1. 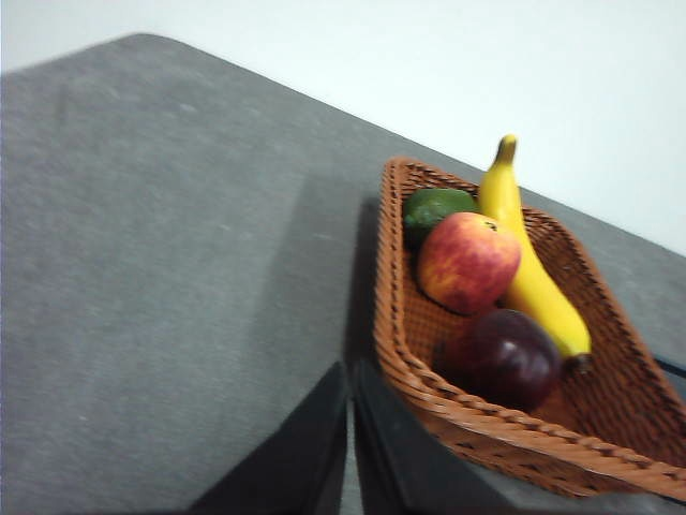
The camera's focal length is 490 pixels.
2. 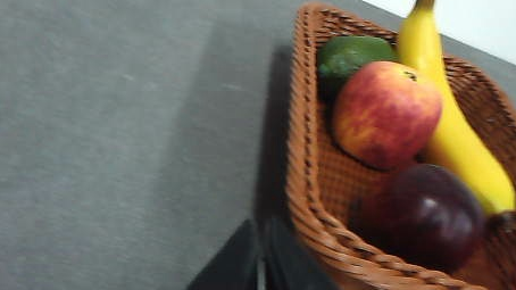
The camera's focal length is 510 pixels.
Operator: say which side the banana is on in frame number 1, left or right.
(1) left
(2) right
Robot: 2
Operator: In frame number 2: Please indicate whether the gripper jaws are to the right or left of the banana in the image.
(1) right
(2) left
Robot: 2
